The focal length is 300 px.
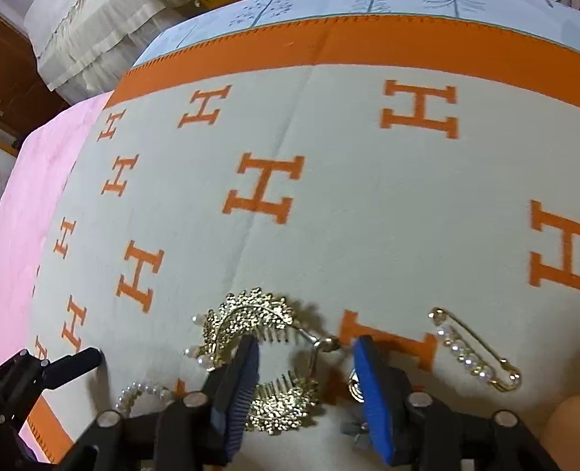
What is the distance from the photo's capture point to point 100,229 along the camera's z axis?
23.9 centimetres

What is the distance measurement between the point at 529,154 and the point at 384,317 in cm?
12.1

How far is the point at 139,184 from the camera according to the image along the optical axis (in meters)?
0.231

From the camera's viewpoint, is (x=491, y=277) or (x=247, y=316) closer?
(x=491, y=277)

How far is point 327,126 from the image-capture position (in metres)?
0.174

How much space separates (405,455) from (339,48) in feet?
0.818

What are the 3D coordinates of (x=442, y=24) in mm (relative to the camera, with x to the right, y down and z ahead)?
(119, -177, 175)

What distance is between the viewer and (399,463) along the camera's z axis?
2.34 inches

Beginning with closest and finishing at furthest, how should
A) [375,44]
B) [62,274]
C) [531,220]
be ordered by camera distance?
[531,220], [375,44], [62,274]

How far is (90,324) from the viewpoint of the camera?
0.205 metres

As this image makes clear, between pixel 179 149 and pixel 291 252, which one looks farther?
pixel 179 149

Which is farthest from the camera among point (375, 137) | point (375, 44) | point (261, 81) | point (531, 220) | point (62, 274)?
point (62, 274)

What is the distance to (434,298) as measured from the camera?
0.119 m

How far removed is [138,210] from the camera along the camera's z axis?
0.721 feet

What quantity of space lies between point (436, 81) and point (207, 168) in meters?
0.165

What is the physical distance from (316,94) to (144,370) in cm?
21.7

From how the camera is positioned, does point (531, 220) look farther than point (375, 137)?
No

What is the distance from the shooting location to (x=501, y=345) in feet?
0.327

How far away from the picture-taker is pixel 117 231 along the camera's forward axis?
0.224m

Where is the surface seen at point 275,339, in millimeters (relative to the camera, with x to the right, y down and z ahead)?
(-8, 51, 141)

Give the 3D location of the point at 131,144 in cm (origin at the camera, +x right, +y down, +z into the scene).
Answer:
(-16.1, -9.5, 26.5)

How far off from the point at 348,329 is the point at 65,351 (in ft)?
0.888

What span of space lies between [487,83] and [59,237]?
1.428 ft
